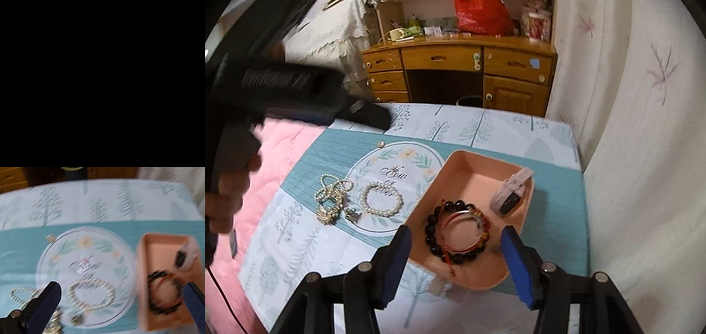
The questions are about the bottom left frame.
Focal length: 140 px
What is the distance between the camera and the spot at (194, 221)? Answer in a sentence.

From where the picture was taken, the spot at (194, 221) is about 33.1 cm away.

Is it more than 20 cm from the camera to the spot at (44, 271)?

Yes

distance the spot at (194, 221) and the spot at (93, 180)
Answer in a sentence.

The segment joining the spot at (194, 221) and the spot at (93, 180) has a length of 30.4 cm.

From the camera's point of view, which is nearer: the spot at (93, 180) or the spot at (197, 273)? Answer in a sentence.

Out of the spot at (93, 180) and the spot at (197, 273), closest to the camera is the spot at (197, 273).

How far away does the spot at (109, 296) sit from the point where this was shot? Answer in a sentence.

The spot at (109, 296) has a depth from the camera of 26.1 cm.

